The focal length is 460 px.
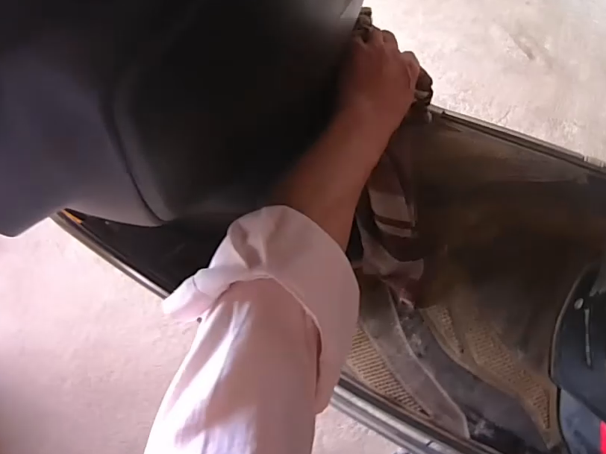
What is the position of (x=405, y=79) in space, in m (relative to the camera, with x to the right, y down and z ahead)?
(0.101, -0.146, 0.432)

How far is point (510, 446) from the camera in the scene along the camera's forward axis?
43.9 centimetres

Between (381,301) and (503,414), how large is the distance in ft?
0.683

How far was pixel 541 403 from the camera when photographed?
0.445m

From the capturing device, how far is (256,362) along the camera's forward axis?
0.228 meters

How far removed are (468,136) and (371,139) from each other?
0.301m

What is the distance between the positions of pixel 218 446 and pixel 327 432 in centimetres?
60.2

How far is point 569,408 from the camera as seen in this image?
1.366 feet

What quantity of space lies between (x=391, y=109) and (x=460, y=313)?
266 millimetres

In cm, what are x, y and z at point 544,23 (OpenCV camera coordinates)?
(77.1, -64.8, 122.0)

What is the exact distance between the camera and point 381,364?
0.533 meters

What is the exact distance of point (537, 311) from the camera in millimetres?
495

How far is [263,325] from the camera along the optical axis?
0.243 meters

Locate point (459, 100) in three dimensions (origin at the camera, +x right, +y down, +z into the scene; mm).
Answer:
(398, -321, 1092)

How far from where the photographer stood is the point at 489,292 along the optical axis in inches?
20.68

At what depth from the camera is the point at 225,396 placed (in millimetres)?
214
